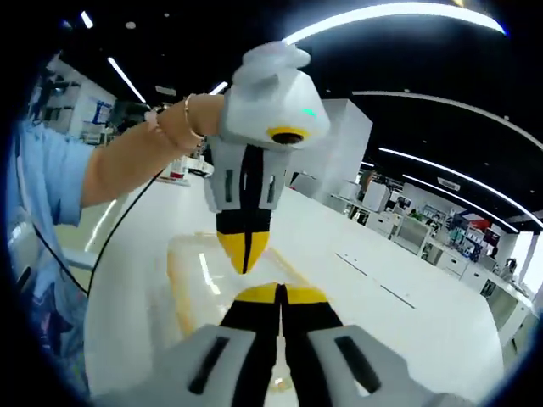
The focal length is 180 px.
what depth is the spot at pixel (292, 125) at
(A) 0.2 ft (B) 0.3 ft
(B)
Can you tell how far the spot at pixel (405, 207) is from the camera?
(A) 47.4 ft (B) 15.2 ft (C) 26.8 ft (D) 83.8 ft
(B)
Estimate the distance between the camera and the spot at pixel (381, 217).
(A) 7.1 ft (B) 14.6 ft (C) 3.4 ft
(A)
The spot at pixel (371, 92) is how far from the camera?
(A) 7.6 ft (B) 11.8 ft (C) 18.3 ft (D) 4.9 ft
(A)
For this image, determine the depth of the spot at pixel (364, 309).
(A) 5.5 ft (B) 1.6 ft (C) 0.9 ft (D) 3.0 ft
(C)
